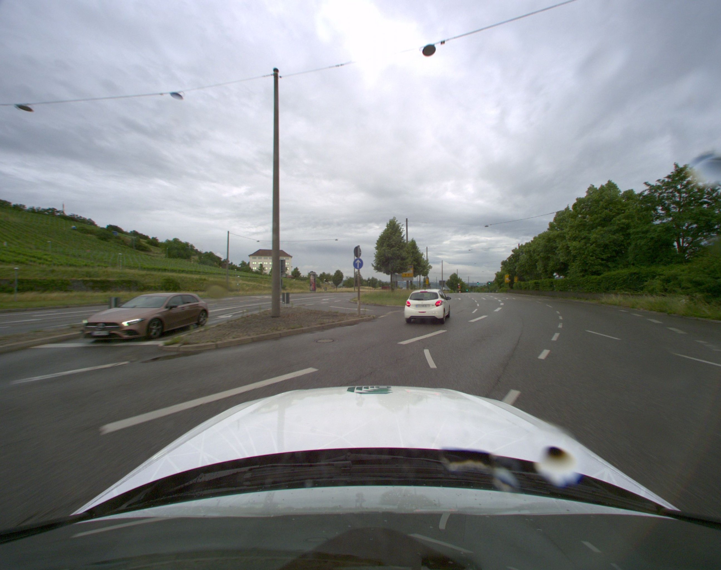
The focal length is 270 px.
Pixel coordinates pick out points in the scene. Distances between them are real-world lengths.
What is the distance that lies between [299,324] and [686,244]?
106ft

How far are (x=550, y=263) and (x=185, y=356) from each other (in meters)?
47.6

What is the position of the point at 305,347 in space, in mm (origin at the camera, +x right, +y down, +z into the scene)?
(-1613, 1704, 7288)

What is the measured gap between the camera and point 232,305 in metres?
21.5

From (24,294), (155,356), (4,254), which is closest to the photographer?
(155,356)

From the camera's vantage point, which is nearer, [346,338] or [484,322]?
[346,338]

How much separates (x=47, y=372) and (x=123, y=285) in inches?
2313

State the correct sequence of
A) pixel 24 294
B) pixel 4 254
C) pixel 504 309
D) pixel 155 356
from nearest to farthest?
pixel 155 356, pixel 504 309, pixel 24 294, pixel 4 254

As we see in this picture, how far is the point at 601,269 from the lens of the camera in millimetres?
29073

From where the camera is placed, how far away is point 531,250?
49867 mm

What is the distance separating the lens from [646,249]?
2720cm

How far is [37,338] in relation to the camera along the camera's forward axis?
312 inches

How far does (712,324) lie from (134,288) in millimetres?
69937

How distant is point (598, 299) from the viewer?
2577 cm

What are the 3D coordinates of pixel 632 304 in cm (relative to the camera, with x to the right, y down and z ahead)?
(1780, 138, 1797)

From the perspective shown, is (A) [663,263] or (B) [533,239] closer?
(A) [663,263]

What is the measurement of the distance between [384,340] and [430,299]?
3.90 meters

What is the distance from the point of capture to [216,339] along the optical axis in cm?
769

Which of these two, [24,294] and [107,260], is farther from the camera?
[107,260]

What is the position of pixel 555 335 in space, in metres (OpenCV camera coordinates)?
(5.84, 1.59, 8.31)

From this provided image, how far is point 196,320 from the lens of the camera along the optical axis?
1095 centimetres

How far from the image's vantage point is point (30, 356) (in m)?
6.52

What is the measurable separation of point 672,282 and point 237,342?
87.8 ft
